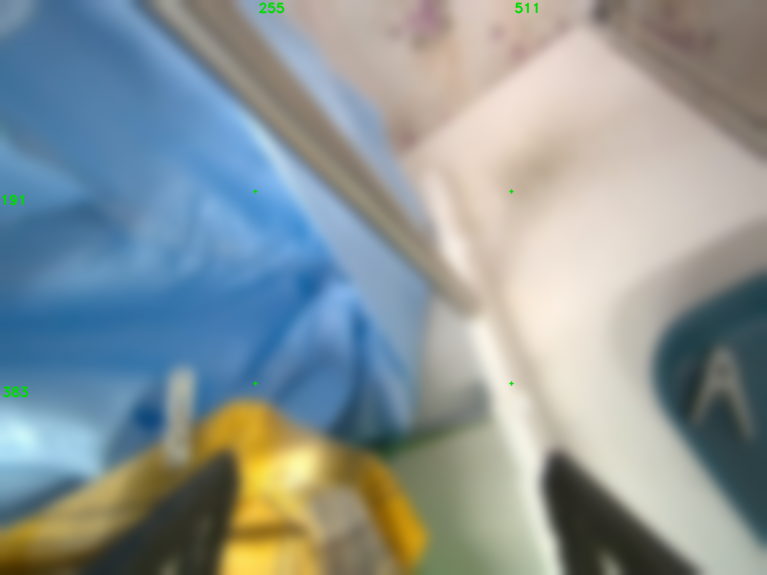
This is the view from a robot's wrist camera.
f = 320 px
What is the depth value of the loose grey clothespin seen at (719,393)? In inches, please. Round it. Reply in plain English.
Roughly 9 in.
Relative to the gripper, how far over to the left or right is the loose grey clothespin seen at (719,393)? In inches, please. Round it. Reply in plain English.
Should be 9 in to the right.
